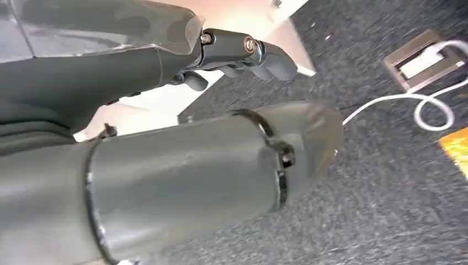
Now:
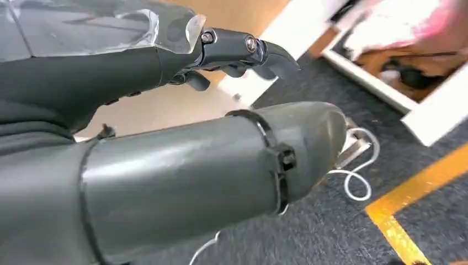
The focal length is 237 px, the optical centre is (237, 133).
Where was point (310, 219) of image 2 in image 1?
[362, 149]
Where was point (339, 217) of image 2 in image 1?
[401, 148]
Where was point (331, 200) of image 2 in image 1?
[393, 129]
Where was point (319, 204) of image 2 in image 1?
[375, 133]
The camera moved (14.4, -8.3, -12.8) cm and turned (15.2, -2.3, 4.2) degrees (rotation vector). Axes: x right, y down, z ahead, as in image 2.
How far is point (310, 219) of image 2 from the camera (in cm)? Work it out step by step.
In image 1: (362, 149)
Lens distortion: small
Corrected for the turn = (362, 149) rotated by (-15.2, 2.3, -4.2) degrees = (385, 205)
Shift in x = 385 − 310 = 75 px
Pixels from centre = 385 − 237 = 148 px
Depth = (focal length × move right − pixels from centre × move ahead) / shift = (237 × 14.4 − 148 × (-12.8)) / 75 = (3412.8 − (-1894.4)) / 75 = 5307.2 / 75 = 70.8 cm
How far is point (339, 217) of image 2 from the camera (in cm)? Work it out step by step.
In image 1: (401, 148)
Lens distortion: small
Corrected for the turn = (401, 148) rotated by (-15.2, 2.3, -4.2) degrees = (427, 201)
Shift in x = 427 − 339 = 88 px
Pixels from centre = 427 − 237 = 190 px
Depth = (focal length × move right − pixels from centre × move ahead) / shift = (237 × 14.4 − 190 × (-12.8)) / 88 = (3412.8 − (-2432)) / 88 = 5844.8 / 88 = 66.4 cm
